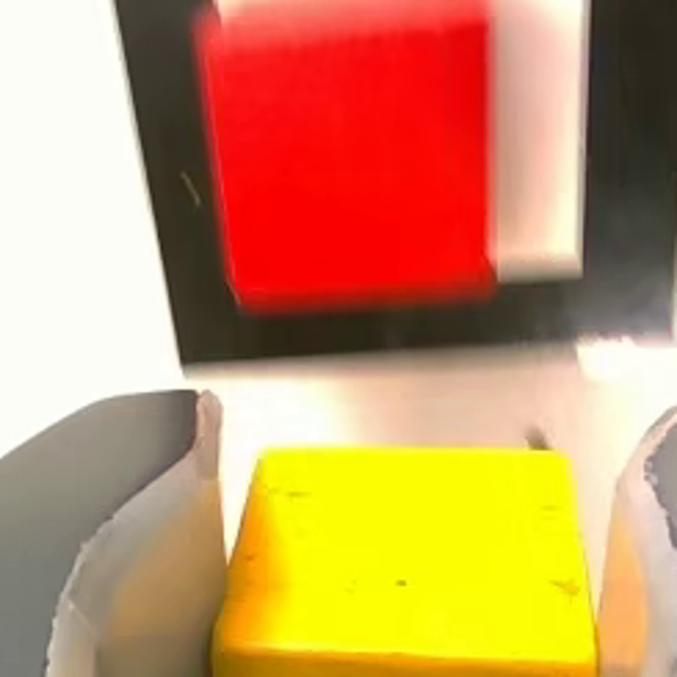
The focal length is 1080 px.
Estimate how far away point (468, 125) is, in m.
0.152
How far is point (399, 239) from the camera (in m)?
0.162
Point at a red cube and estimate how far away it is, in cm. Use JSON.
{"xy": [344, 89], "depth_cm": 15.2}
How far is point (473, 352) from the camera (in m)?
0.215
